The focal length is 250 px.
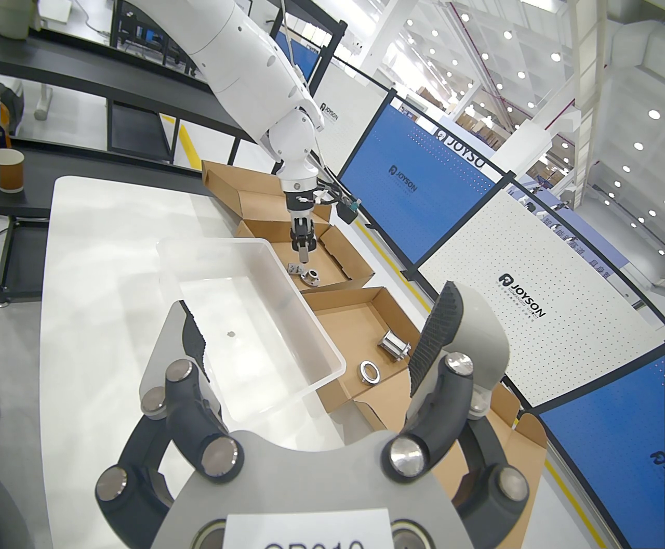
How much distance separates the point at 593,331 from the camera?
0.617 m

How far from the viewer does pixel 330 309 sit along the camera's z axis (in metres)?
0.589

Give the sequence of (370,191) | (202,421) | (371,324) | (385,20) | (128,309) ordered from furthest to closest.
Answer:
1. (385,20)
2. (370,191)
3. (371,324)
4. (128,309)
5. (202,421)

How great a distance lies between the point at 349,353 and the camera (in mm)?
513

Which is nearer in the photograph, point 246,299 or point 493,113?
point 246,299

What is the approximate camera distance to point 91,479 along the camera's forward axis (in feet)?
0.731

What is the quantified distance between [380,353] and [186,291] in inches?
16.36

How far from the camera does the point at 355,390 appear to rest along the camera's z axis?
464 mm

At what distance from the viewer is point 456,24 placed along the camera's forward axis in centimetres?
324.5

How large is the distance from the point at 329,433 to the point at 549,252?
774 mm

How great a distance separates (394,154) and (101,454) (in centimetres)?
116.7

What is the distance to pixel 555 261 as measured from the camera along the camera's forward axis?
67.3 centimetres

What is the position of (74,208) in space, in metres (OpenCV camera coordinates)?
(-0.439, -0.118, 0.403)

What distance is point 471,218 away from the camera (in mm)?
818

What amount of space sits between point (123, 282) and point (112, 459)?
0.238m

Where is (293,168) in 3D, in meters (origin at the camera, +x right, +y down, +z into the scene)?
(-0.060, -0.192, 0.444)

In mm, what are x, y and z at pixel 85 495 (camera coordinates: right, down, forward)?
(-232, 210, 212)

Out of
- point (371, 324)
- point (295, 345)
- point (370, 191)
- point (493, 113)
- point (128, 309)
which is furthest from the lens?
point (493, 113)

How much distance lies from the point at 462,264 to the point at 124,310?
0.901m

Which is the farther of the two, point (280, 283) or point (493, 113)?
point (493, 113)

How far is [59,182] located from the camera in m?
0.415

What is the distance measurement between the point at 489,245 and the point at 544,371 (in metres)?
0.398

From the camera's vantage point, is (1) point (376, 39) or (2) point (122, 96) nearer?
(2) point (122, 96)
